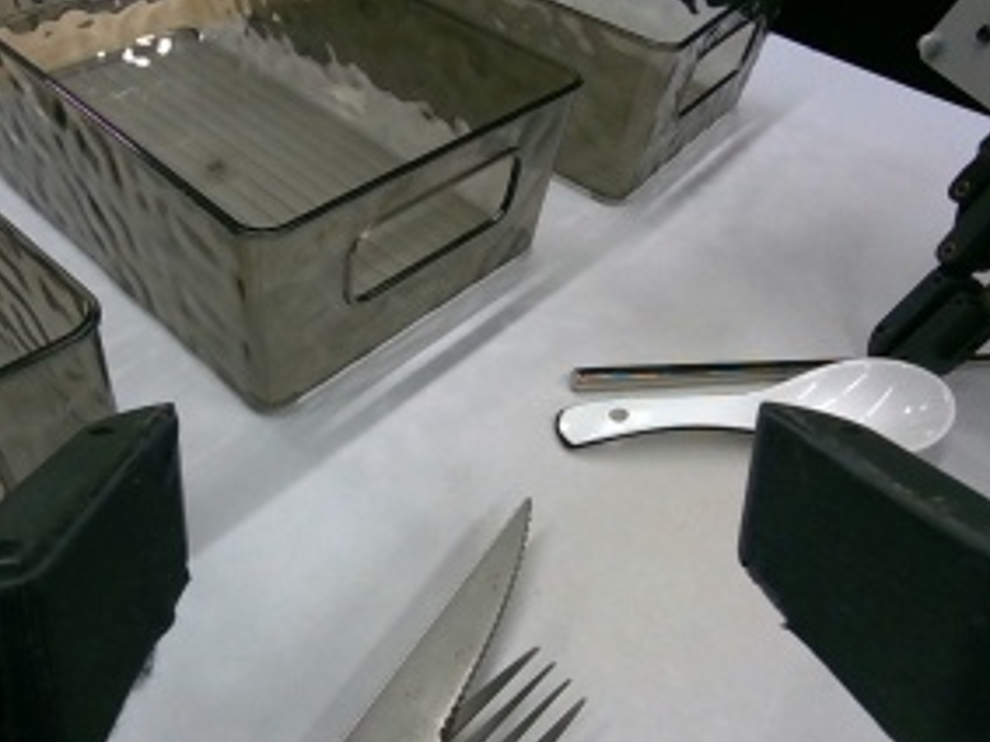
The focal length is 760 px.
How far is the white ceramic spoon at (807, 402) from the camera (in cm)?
25.6
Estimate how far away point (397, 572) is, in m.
0.22
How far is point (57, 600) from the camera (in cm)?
6.6
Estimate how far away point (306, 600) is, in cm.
21.5
